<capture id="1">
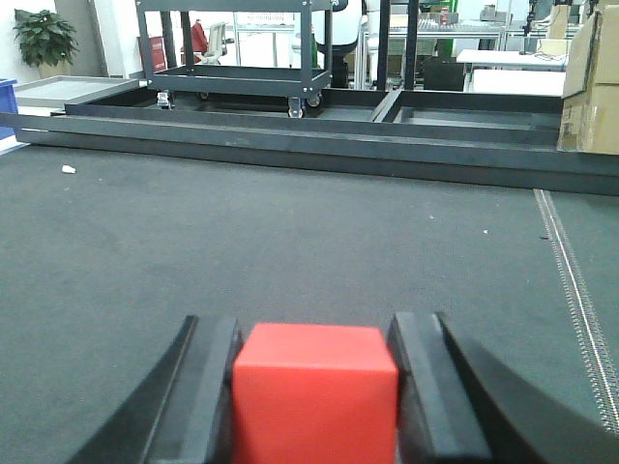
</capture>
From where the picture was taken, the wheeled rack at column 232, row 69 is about 2.061 m away.
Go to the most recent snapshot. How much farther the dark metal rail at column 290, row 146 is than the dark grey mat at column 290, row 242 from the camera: 0.277 m.
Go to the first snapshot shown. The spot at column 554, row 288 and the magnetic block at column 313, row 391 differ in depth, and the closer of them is the magnetic block at column 313, row 391.
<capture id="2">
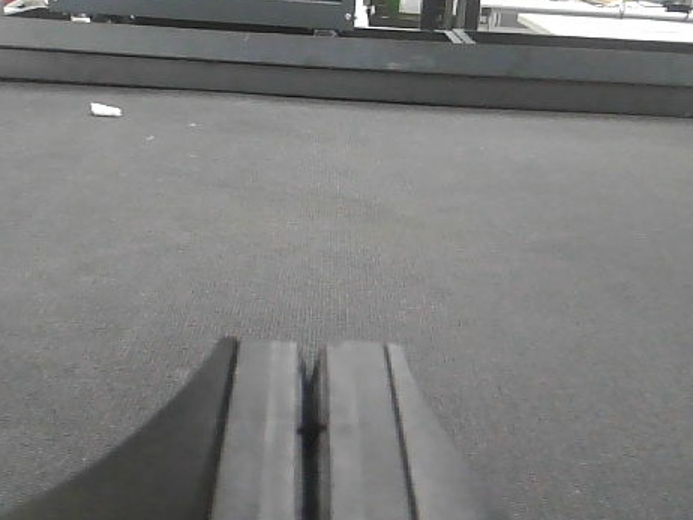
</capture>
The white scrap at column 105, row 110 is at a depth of 0.803 m.
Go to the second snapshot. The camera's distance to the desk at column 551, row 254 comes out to 0.550 m.
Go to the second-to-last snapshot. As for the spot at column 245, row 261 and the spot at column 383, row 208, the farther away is the spot at column 383, row 208.
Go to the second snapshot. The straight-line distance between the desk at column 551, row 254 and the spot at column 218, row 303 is 0.251 m.
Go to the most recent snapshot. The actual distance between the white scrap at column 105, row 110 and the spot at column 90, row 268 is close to 0.394 m.
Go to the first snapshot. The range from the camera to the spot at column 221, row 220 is 0.854 m.
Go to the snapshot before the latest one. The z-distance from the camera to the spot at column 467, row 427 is 0.078 m.
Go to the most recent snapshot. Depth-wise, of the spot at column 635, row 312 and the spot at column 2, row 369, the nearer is the spot at column 2, row 369.
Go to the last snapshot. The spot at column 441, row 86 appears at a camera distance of 0.960 m.
